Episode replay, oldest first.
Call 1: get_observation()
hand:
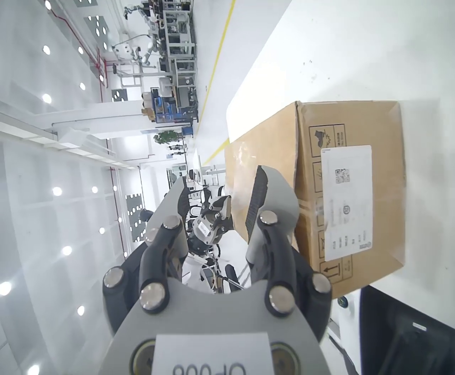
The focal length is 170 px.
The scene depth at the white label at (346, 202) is 19 cm.
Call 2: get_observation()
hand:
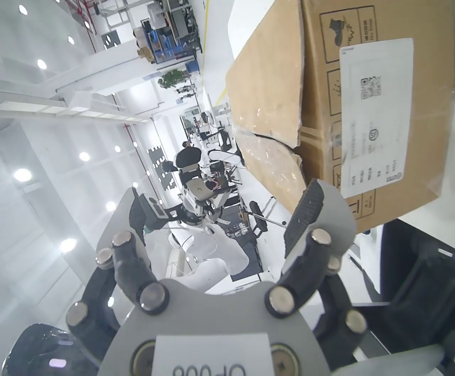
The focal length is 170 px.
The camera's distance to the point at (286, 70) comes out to 13 cm.
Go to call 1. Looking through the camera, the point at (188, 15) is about 423 cm away.
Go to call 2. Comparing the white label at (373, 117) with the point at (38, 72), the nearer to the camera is the white label at (373, 117).
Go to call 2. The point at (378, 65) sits 12 cm from the camera.
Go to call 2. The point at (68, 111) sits 434 cm from the camera.
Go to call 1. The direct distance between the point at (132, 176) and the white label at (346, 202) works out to 835 cm.
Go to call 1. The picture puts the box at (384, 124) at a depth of 20 cm.
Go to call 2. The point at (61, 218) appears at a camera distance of 369 cm.
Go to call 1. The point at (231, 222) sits 38 cm from the camera.
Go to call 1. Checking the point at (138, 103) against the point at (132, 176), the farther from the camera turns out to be the point at (132, 176).
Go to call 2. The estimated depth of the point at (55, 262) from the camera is 336 cm.
